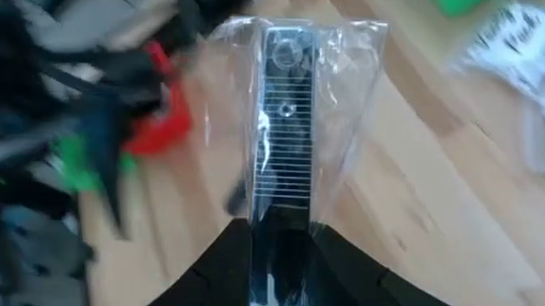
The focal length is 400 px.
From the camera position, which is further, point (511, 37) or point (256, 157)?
point (511, 37)

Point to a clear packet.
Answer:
[286, 92]

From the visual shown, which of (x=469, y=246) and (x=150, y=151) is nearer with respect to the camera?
(x=469, y=246)

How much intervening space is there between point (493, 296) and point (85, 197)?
22.76 inches

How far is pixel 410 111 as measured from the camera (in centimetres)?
44.3

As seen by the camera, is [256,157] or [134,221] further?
[134,221]

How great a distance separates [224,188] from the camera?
1.696 feet

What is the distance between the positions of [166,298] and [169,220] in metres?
0.496

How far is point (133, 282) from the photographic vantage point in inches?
20.68

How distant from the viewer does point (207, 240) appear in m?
0.497

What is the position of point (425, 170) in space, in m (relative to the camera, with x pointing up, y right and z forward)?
(-0.018, 0.151, 0.413)

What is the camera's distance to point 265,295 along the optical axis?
0.096 metres

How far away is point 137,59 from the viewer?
0.225m

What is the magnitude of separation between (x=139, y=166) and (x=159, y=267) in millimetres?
169

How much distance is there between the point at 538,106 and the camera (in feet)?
1.276

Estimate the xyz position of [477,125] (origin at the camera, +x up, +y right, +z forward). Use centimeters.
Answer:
(2.6, 19.9, 40.7)

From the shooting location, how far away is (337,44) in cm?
10.5

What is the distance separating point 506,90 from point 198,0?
43.3 cm
